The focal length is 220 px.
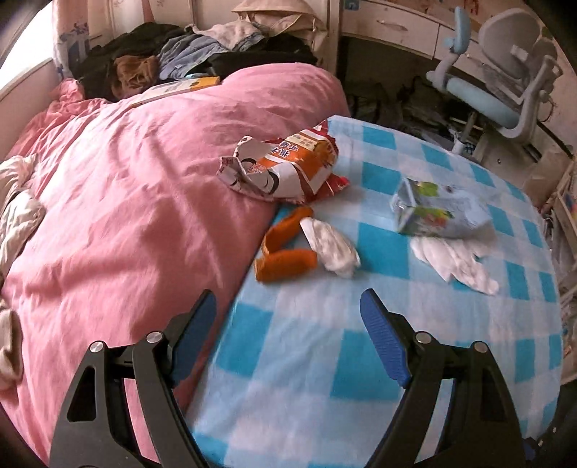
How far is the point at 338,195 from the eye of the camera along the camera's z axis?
0.238m

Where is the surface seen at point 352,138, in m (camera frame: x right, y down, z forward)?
(0.101, -0.148, 0.311)

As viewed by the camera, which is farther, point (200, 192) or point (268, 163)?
point (268, 163)

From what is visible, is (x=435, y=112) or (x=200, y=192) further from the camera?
(x=435, y=112)

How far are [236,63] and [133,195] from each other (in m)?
0.522

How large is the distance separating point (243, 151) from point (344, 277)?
15.8cm

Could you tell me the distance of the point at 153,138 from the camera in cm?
23.6

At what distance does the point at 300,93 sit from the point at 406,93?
1.135m

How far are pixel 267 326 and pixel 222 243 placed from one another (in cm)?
7.5

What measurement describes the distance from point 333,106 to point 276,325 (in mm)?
433

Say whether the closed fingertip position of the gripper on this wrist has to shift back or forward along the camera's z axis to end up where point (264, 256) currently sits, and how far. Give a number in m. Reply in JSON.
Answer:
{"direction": "forward", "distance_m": 0.044}

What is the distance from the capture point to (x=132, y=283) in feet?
0.425

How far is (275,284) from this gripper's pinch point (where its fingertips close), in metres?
0.046

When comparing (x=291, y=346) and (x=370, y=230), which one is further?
(x=370, y=230)

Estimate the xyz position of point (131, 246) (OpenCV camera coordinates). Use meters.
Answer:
(-0.119, 0.009, 0.140)

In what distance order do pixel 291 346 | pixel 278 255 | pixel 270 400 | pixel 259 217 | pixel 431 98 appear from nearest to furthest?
pixel 270 400
pixel 291 346
pixel 278 255
pixel 259 217
pixel 431 98

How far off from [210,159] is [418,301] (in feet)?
0.800

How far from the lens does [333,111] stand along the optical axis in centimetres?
39.8

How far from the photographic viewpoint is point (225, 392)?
0.122 m

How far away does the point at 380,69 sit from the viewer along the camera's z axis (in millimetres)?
1025

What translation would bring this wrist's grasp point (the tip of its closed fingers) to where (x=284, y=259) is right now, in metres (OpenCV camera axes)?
(-0.002, -0.016, 0.039)

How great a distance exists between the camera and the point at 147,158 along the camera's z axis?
208 millimetres

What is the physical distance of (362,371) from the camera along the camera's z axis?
0.439ft

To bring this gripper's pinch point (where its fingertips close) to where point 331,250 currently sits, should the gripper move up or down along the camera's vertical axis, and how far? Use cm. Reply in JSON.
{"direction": "up", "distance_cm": 2.1}

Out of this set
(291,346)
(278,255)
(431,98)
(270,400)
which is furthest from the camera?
(431,98)

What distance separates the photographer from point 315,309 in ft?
0.538

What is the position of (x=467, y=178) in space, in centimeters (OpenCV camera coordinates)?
(30.7, -9.5, 27.7)
